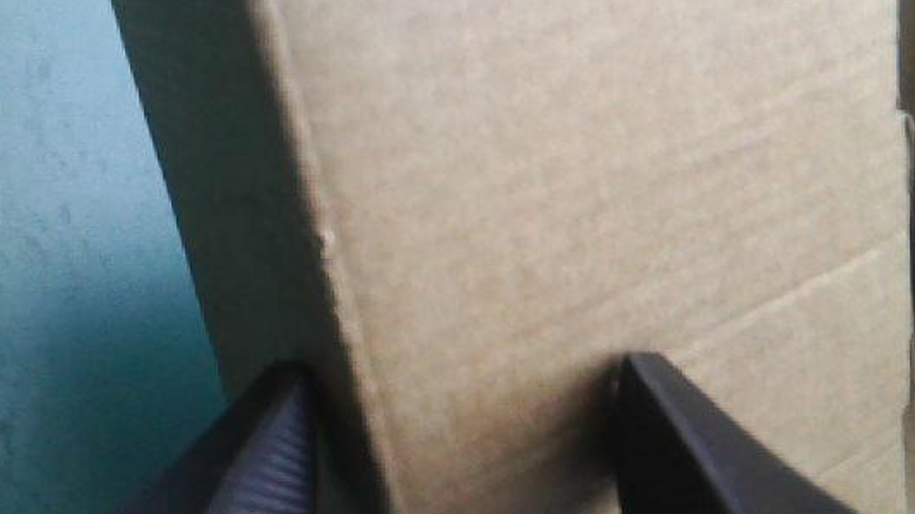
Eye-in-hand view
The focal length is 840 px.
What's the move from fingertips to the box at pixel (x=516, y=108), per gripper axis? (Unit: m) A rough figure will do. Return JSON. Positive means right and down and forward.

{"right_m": 0.01, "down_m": -0.04, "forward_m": 0.00}

